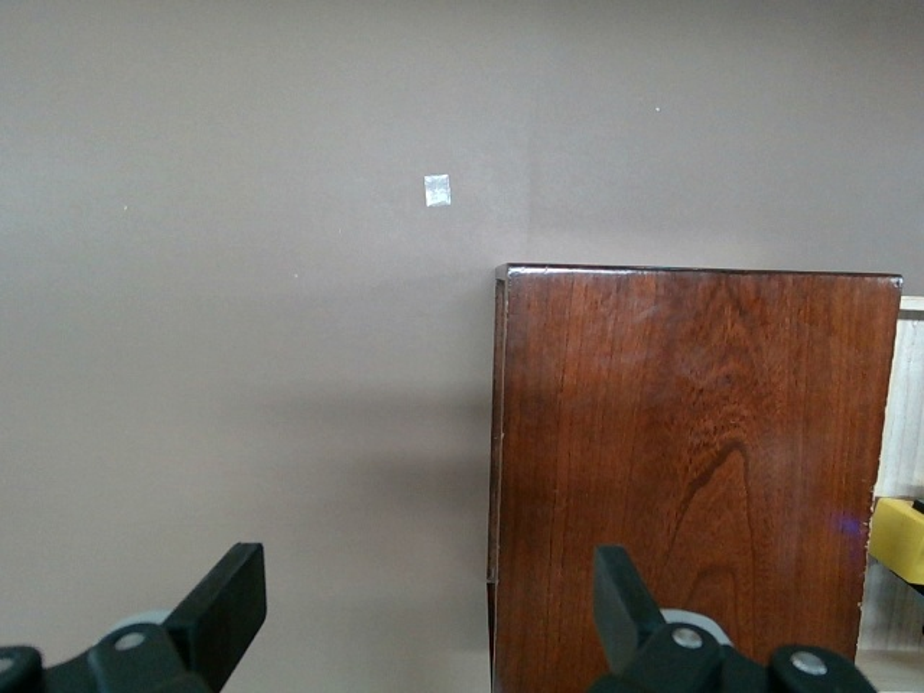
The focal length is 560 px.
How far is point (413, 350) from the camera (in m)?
0.57
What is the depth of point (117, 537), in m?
0.59
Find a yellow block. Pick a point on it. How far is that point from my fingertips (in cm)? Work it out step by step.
Where the fingertips would meet: at (431, 564), depth: about 16.4 cm
Yellow block: at (897, 530), depth: about 44.3 cm
Ahead = object depth - fingertip depth = 44.3 - 16.4 = 27.9 cm
Right of the fingertips: about 35.4 cm
Down from the fingertips: about 8.0 cm
Total distance = sqrt(ahead^2 + right^2 + down^2) = sqrt(27.9^2 + 35.4^2 + 8.0^2) = 45.8 cm
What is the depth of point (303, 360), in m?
0.57
